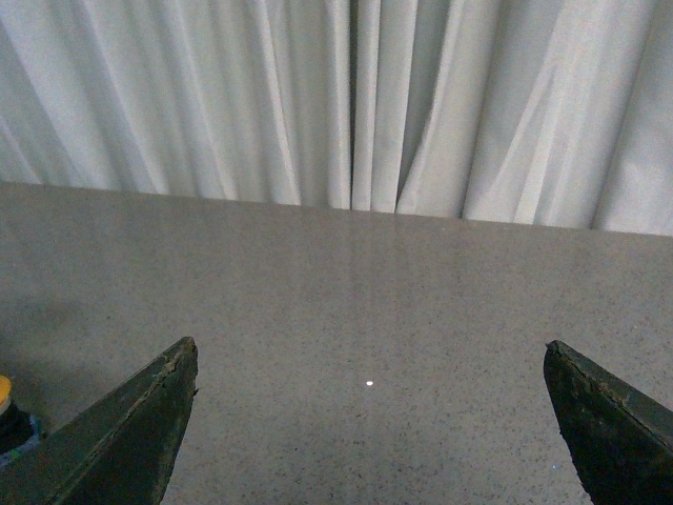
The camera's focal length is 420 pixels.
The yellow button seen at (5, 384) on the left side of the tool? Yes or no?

yes

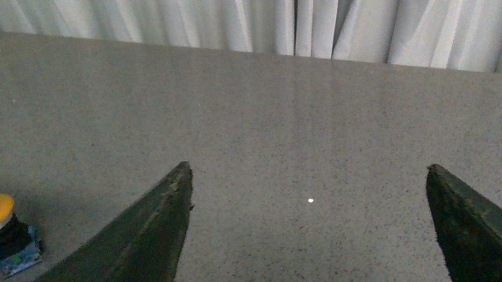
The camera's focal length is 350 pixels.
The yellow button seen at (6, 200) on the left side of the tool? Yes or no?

yes

